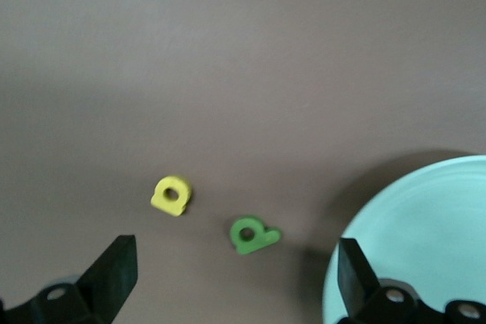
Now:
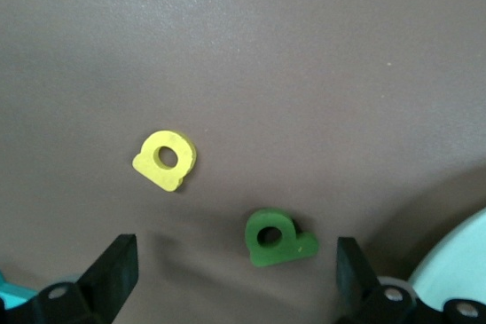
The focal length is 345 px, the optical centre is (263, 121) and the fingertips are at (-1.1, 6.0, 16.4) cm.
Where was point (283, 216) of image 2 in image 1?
[254, 219]
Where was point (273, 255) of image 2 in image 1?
[251, 245]
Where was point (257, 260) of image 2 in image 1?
[241, 250]
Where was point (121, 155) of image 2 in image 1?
[142, 198]
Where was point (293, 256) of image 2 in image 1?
[264, 244]
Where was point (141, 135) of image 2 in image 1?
[153, 182]
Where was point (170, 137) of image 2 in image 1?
[172, 180]
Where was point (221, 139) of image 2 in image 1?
[205, 175]
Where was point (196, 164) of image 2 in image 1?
[192, 194]
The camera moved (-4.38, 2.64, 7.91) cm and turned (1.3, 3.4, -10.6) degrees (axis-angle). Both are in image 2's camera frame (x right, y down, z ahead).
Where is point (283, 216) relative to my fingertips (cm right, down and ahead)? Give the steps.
Match in image 1: (254, 219)
Lens distortion: small
Without the rotation = (254, 219) rotated by (-1.3, -3.4, 10.6) degrees = (215, 223)
Shift in x = 215 - 283 = -68 px
Pixels from centre = 215 - 263 = -48 px
Depth = (focal length * move right - pixels from centre * move ahead) / shift = (345 * (-4.38) - (-48) * 7.91) / (-68) = (-1511.1 - (-379.68)) / (-68) = -1131.42 / (-68) = 16.6 cm
Right of the camera = (x - centre x) * depth / focal length = (283 - 263) * 16.6 / 345 = 1.0 cm
Down from the camera = (y - centre y) * depth / focal length = (216 - 121) * 16.6 / 345 = 4.6 cm
From the fingertips = (right, down, depth) - fingertips = (1.0, 4.6, 16.6) - (-1.1, 6.0, 16.4) = (2.1, -1.4, 0.2) cm
Between the fingers? maybe
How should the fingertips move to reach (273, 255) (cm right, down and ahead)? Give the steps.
Match in image 1: (251, 245)
Lens distortion: small
Without the rotation = (251, 245) rotated by (-1.3, -3.4, 10.6) degrees = (207, 248)
Shift in x = 207 - 273 = -66 px
Pixels from centre = 207 - 263 = -56 px
Depth = (focal length * move right - pixels from centre * move ahead) / shift = (345 * (-4.38) - (-56) * 7.91) / (-66) = (-1511.1 - (-442.96)) / (-66) = -1068.14 / (-66) = 16.2 cm
Right of the camera = (x - centre x) * depth / focal length = (273 - 263) * 16.2 / 345 = 0.5 cm
Down from the camera = (y - centre y) * depth / focal length = (255 - 121) * 16.2 / 345 = 6.3 cm
From the fingertips = (right, down, depth) - fingertips = (0.5, 6.3, 16.2) - (-1.1, 6.0, 16.4) = (1.6, 0.3, -0.2) cm
Between the fingers? yes
